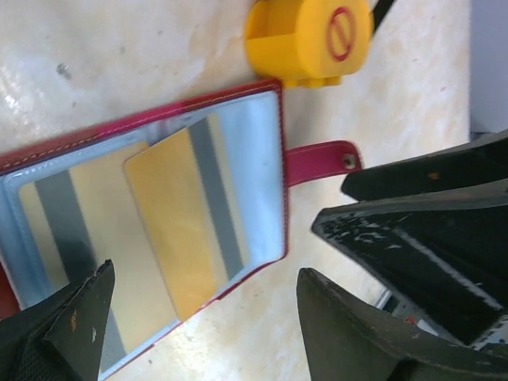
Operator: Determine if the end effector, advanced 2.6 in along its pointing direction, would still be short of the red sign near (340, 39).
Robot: Yes.
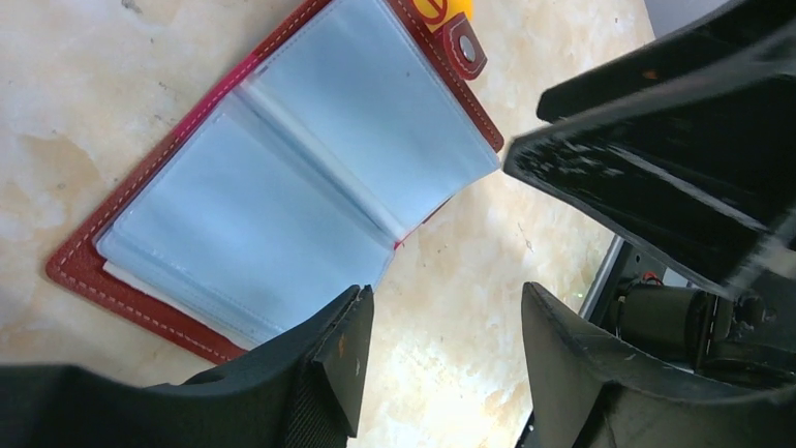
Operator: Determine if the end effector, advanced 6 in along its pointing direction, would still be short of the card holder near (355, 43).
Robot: No.
